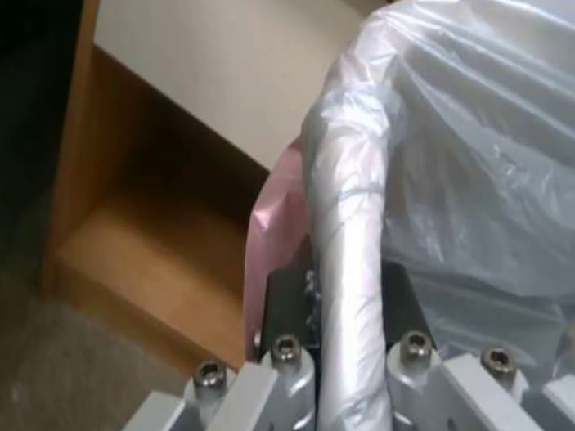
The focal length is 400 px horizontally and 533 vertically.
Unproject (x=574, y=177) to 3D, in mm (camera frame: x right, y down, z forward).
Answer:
(115, -11, 155)

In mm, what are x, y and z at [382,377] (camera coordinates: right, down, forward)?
(24, 31, 99)

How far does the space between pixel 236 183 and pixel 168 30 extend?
39.7 centimetres

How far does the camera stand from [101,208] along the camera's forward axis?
547 mm

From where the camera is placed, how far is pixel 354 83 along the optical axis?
0.429ft

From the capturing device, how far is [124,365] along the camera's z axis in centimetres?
51.9

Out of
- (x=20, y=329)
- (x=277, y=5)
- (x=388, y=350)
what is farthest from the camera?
(x=20, y=329)

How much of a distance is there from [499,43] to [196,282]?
0.478m

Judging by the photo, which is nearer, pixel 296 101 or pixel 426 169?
pixel 426 169

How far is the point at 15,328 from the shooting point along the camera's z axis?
47.9 centimetres

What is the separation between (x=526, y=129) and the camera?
0.150 meters

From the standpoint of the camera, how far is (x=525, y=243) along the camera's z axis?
0.539 feet

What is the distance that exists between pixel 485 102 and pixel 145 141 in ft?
1.851

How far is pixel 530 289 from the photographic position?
0.174 metres

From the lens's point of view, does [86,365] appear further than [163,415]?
Yes

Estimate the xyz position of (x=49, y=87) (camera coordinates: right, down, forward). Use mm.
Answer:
(-331, -133, 567)

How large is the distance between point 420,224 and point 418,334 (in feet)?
0.235

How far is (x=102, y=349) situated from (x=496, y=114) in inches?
20.01

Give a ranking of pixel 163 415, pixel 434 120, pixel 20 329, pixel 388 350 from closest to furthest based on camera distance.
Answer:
1. pixel 163 415
2. pixel 388 350
3. pixel 434 120
4. pixel 20 329

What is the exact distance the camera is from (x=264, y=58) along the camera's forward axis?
0.335 metres

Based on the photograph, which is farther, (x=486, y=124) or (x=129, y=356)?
(x=129, y=356)

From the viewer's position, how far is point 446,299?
0.181 metres

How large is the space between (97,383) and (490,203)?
48.6 cm
